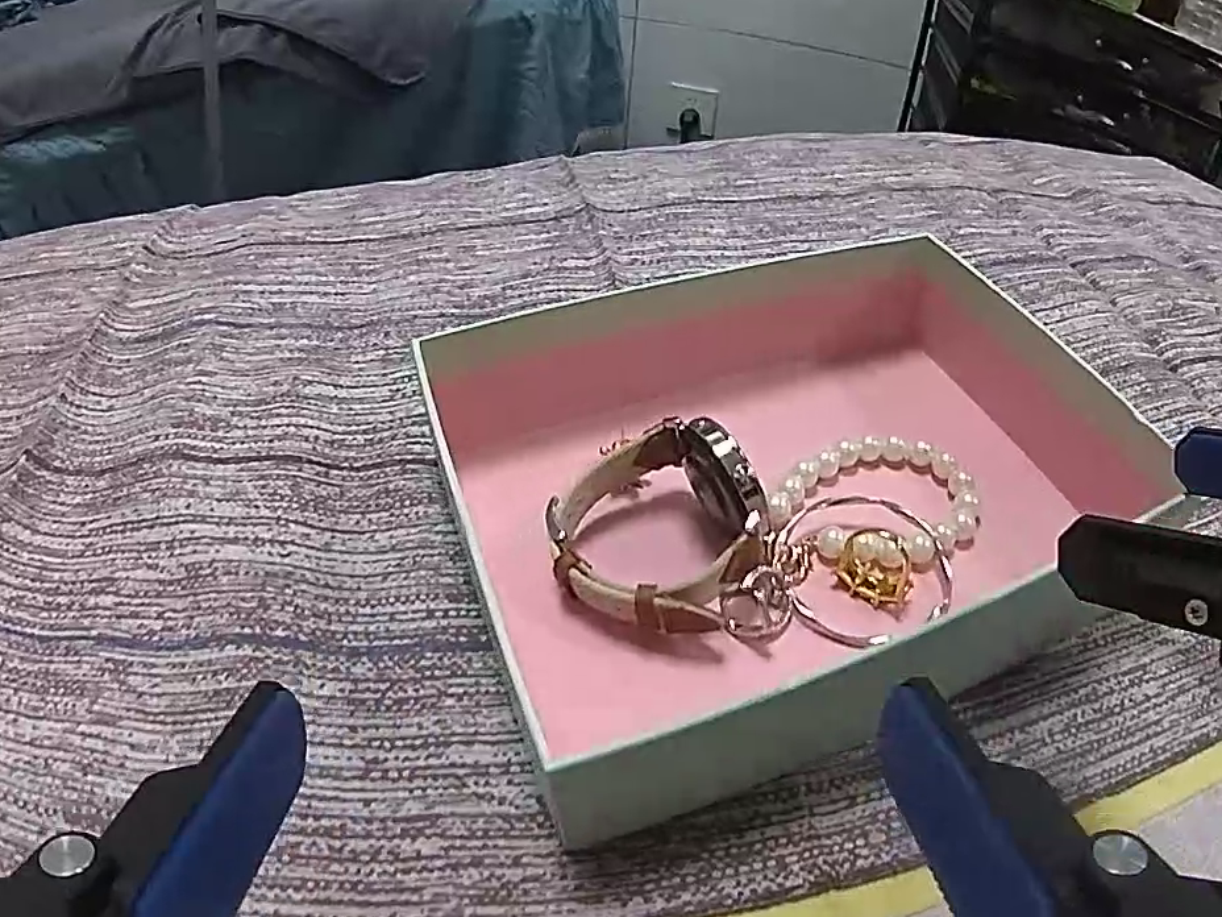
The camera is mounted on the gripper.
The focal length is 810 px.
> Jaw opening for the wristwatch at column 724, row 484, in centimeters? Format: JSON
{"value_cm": 5.7}
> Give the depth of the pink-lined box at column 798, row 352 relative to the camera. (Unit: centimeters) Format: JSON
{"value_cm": 29.2}
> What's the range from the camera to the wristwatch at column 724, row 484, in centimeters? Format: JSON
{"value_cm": 21.7}
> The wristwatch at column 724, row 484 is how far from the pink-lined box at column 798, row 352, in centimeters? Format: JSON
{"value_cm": 9.8}
